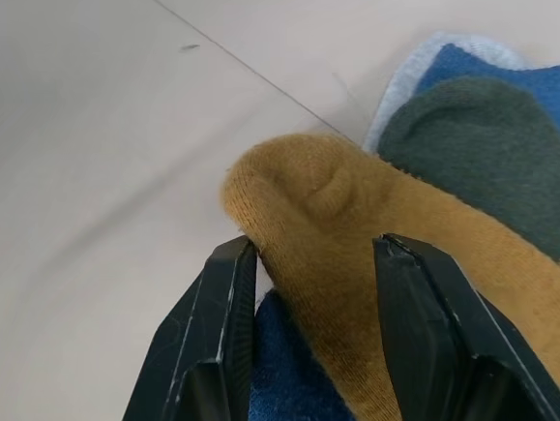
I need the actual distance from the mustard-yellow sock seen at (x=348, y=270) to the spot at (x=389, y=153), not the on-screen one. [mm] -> They're about 63 mm apart.
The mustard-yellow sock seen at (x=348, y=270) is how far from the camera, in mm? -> It's 94 mm away.
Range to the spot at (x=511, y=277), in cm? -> Looks like 10.9 cm.
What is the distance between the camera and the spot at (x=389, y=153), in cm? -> Maybe 14.1 cm.
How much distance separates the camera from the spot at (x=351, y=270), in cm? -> I'd estimate 9.5 cm.
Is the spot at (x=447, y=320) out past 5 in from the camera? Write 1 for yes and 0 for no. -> 0
